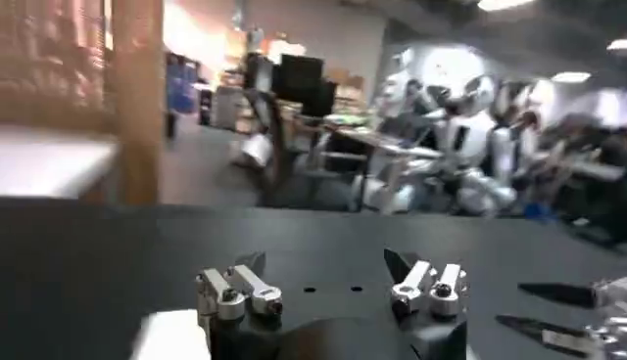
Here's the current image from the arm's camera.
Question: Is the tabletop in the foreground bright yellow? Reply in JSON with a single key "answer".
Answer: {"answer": "no"}

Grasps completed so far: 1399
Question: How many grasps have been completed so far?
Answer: 1399 grasps

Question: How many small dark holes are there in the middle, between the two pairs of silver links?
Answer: Two

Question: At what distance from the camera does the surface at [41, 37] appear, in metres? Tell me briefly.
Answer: 1.074 meters or so.

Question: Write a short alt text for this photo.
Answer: Robot gripper over a dark table in a cluttered workshop

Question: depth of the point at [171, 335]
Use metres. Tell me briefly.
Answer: I'd estimate 0.310 meters.

